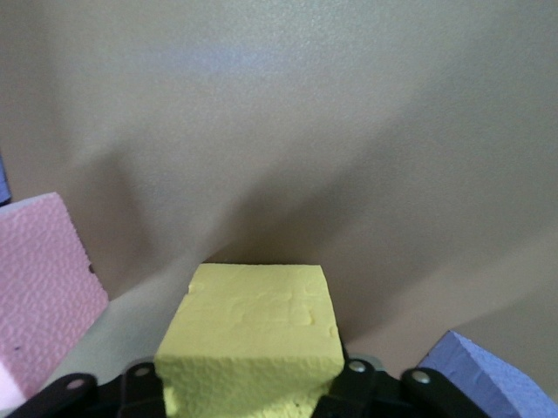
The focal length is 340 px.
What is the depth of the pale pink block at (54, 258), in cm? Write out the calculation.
Actual size ≈ 7.2 cm
Endpoints: (54, 193), (54, 370)
Apparent size = 370 − 193 = 177 px
Depth = focal length × actual size / apparent size = 340 × 7.2 / 177 = 13.8 cm
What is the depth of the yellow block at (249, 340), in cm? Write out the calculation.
Actual size ≈ 5.8 cm
Endpoints: (163, 340), (339, 340)
Apparent size = 339 − 163 = 176 px
Depth = focal length × actual size / apparent size = 340 × 5.8 / 176 = 11.2 cm
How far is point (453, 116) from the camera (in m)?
0.143
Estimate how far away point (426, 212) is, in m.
0.156
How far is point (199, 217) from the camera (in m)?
0.153
